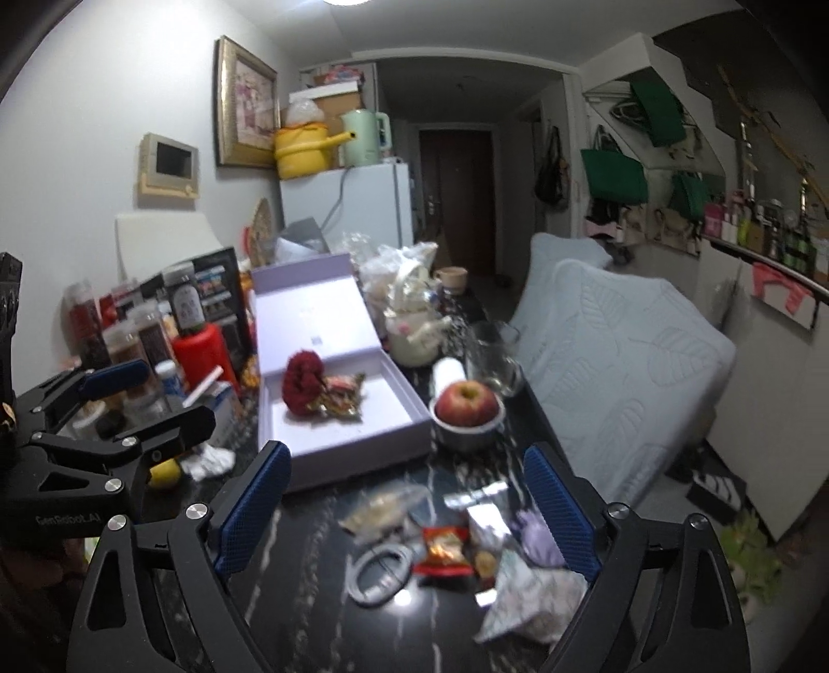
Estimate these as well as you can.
Give your best guess for how wide the red apple is. Give it in cm. 7.8cm
Which of the red apple and the box seen at x=309, y=302 is the camera farther from? the box
distance from the red apple seen at x=467, y=403 to the box seen at x=309, y=302 in cm? 40.3cm
